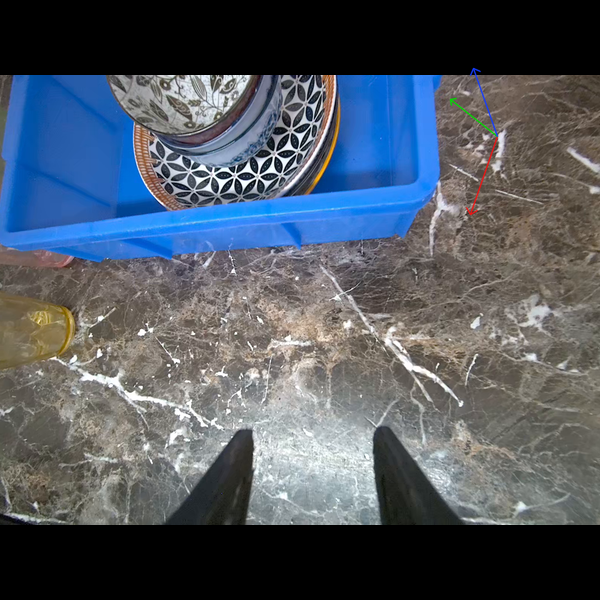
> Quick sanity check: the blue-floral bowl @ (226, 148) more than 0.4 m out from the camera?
no
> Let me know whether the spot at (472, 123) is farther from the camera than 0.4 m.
no
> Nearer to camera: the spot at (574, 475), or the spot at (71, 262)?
spot at (574, 475)
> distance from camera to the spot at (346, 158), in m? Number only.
0.255
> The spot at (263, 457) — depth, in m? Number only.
0.251
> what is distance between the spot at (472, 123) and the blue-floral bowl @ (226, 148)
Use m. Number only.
0.231
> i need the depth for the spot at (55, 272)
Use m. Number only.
0.350
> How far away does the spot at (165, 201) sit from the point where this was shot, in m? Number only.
0.237
